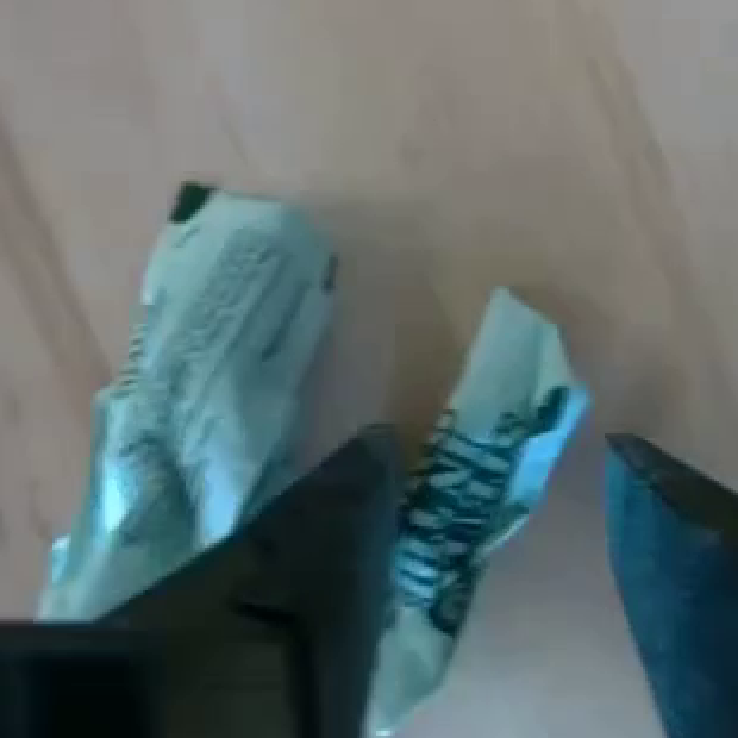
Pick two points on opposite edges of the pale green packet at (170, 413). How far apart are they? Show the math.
True span ≈ 2.2 cm
Opposite edges: (100, 392), (287, 449)
Apparent span = sqrt((287 - 100)^2 + (449 - 392)^2) = 195 px
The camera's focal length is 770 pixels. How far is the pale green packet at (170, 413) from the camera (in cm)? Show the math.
Distance from the camera = focal length * true span / apparent span = 770 * 2.2 / 195 = 8.7 cm
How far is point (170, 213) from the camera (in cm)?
10.3
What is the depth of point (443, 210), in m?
0.106
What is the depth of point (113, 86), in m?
0.104
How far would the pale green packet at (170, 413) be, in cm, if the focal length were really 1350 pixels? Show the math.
Distance from the camera = focal length * true span / apparent span = 1350 * 2.2 / 195 = 15.2 cm
